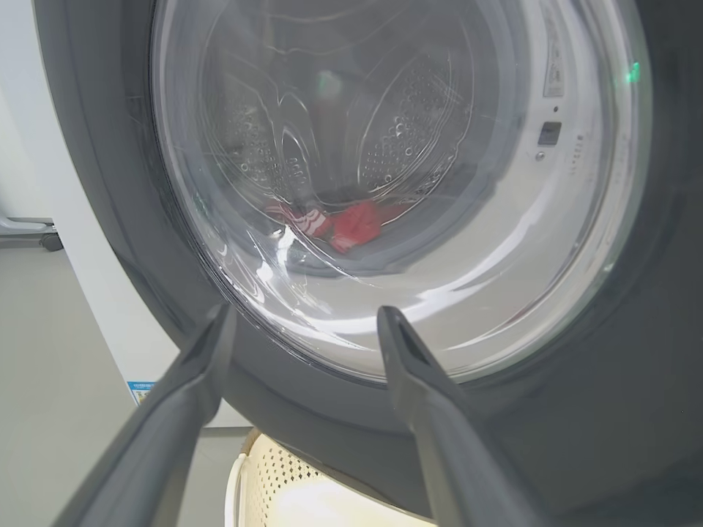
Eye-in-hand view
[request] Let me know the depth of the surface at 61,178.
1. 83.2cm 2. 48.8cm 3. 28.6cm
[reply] 3.
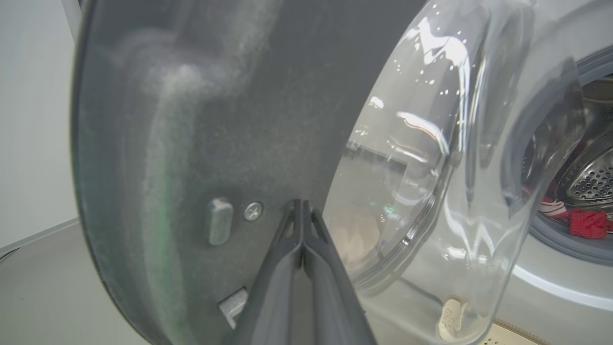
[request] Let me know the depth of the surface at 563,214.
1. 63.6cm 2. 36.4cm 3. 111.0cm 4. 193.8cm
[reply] 2.
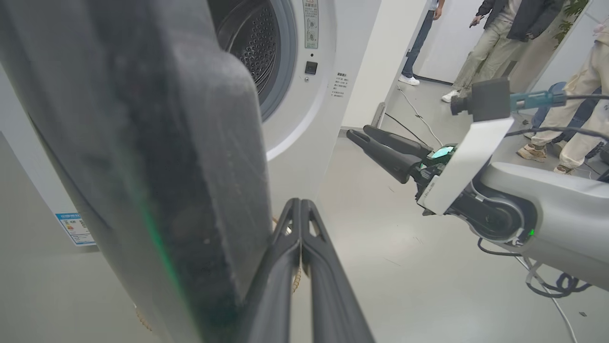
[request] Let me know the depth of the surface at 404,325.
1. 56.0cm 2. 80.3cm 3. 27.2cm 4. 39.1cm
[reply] 1.
